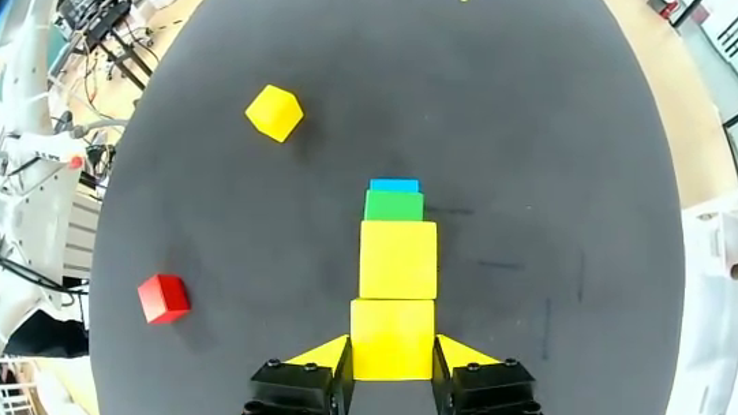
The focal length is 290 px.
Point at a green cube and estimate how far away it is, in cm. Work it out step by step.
Location: (386, 206)
Edge pixels: (366, 205), (423, 205)
Size in pixels = 423 - 366 = 57 px
True size: about 2.8 cm
Depth = focal length * true size / size in pixels = 290 * 2.8 / 57 = 14.2 cm
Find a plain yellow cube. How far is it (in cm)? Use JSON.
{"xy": [274, 111], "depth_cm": 18.4}
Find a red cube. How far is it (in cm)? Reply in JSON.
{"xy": [163, 292], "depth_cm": 15.6}
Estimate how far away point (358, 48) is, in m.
0.232
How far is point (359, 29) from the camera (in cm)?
23.8
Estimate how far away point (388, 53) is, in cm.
23.2
